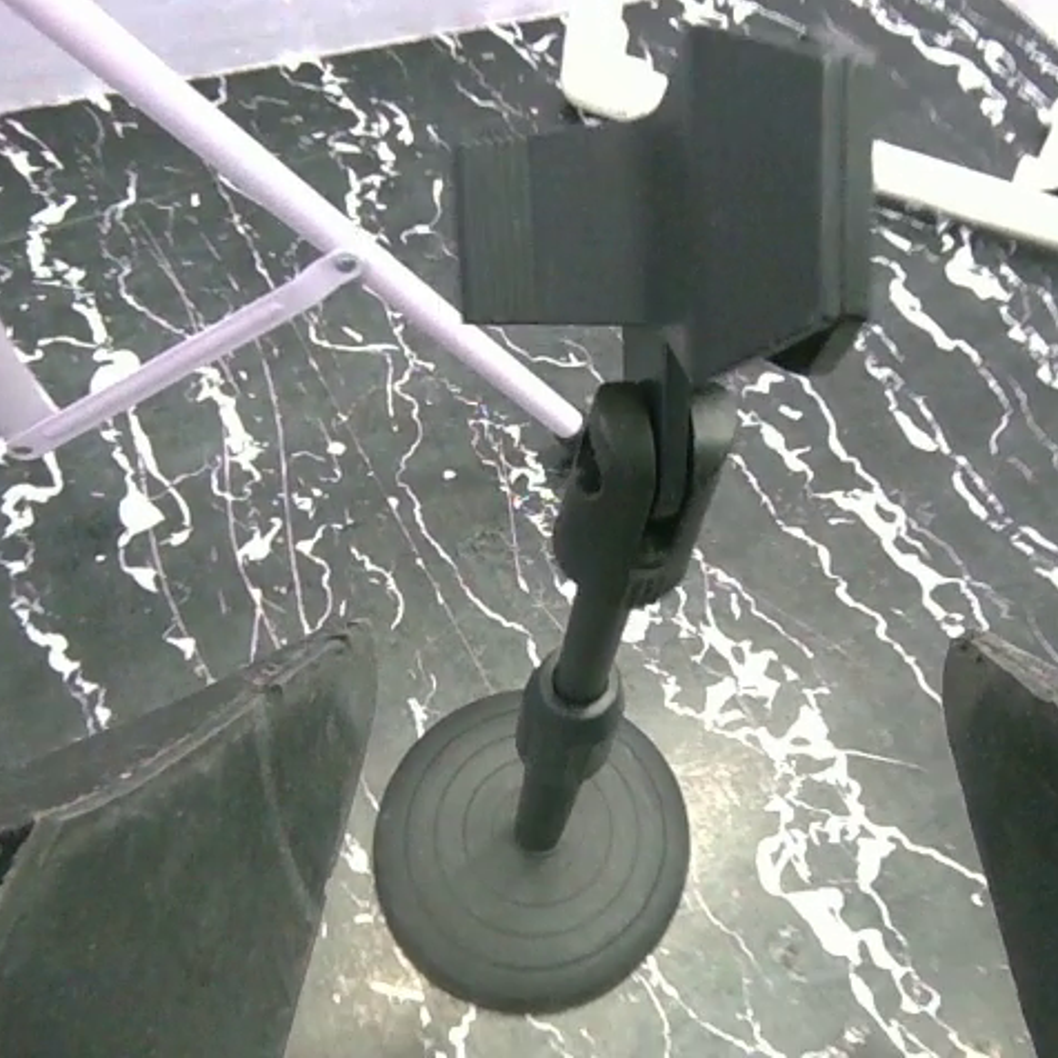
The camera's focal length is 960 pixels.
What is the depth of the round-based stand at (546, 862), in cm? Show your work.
Physical size ~ 10.9 cm
Opposite edges: (379, 817), (679, 899)
Size in the image = sqrt((679 - 379)**2 + (899 - 817)**2) = 311 px
Distance from the camera = focal length * physical size / size in the image = 960 * 10.9 / 311 = 33.6 cm
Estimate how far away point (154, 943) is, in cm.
8.7
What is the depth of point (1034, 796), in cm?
11.3
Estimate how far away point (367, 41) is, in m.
0.55
